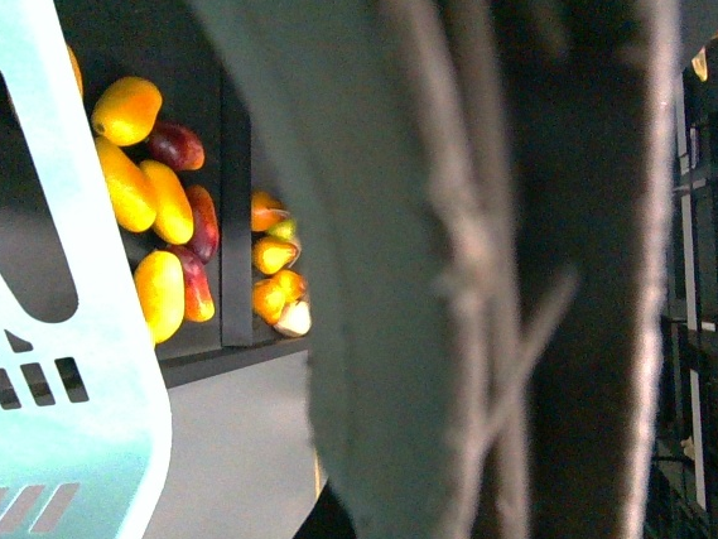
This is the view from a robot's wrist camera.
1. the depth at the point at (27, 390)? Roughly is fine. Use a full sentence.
In camera coordinates, the point at (27, 390) has a depth of 22cm.
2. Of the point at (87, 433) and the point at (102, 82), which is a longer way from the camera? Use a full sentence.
Of the point at (87, 433) and the point at (102, 82), the camera is farther from the point at (102, 82).
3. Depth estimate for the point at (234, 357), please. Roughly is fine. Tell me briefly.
Measured from the camera, the point at (234, 357) is 76cm away.
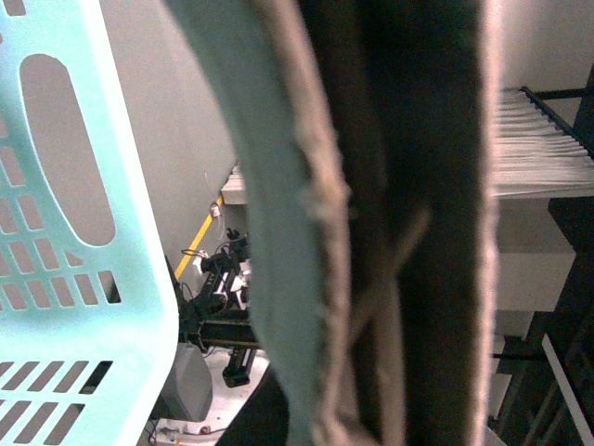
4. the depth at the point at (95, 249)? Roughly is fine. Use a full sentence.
In camera coordinates, the point at (95, 249) has a depth of 22cm.
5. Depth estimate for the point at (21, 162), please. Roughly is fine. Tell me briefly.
Measured from the camera, the point at (21, 162) is 21cm away.
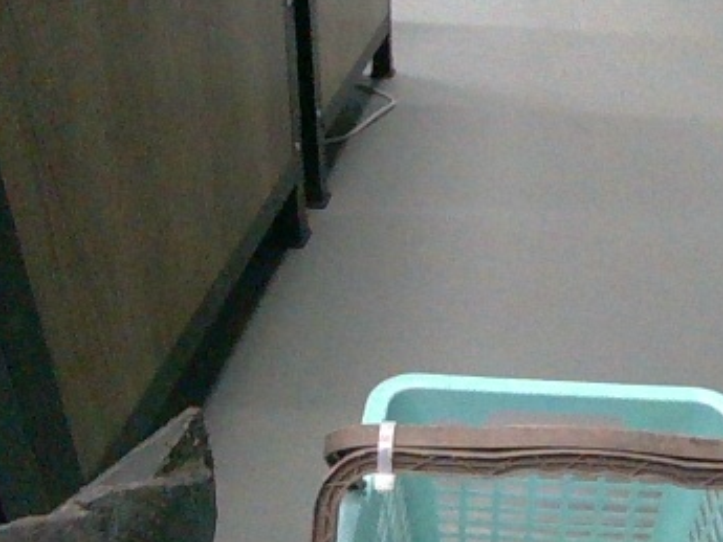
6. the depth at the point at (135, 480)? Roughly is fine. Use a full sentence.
In camera coordinates, the point at (135, 480) has a depth of 9cm.
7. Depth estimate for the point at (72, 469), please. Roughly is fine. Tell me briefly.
Measured from the camera, the point at (72, 469) is 64cm away.
